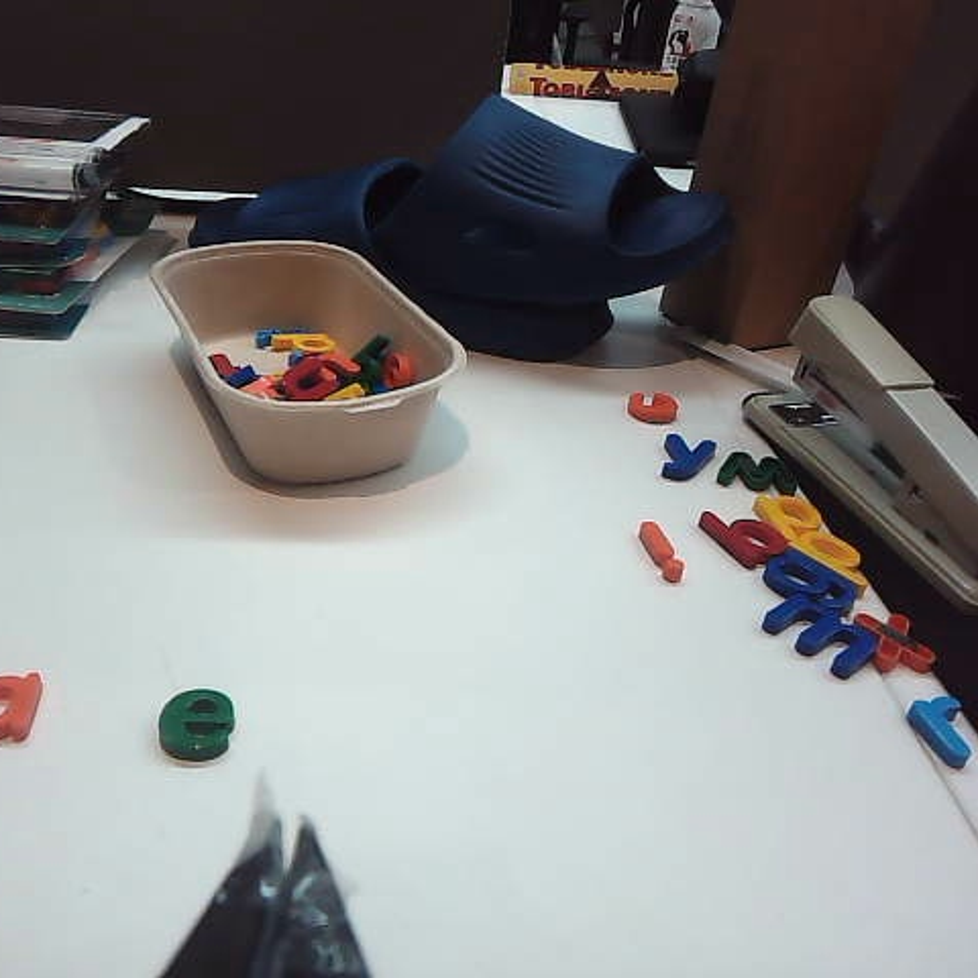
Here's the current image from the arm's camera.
Operator: width of the green letter at pixel (200,724) (mm)?
Robot: 23 mm.
Operator: depth of the stapler at pixel (903,437)
[A] 372 mm
[B] 787 mm
Robot: A
Operator: Find the distance between the green letter at pixel (200,724) and the camera.
[A] 189 mm
[B] 409 mm
[C] 278 mm
[D] 601 mm
Robot: C
